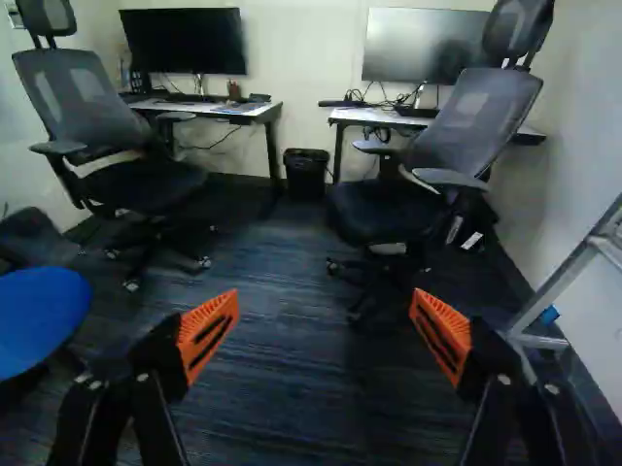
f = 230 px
Looking at this photo, what's the depth of the surface at (276, 147)?
Answer:
2.1 m.
Looking at this photo, what's the depth of the surface at (236, 66)?
Answer:
1.6 m.
Looking at this photo, what's the depth of the surface at (374, 160)?
Answer:
2.0 m.
Looking at this photo, what's the depth of the surface at (429, 41)?
Answer:
1.3 m.
Looking at this photo, what's the depth of the surface at (236, 187)?
Answer:
2.3 m.
Looking at this photo, what's the depth of the surface at (551, 188)?
Answer:
1.2 m.
Measure how far the surface at (236, 187) and the surface at (236, 66) are from each other.
Answer:
1.0 m.
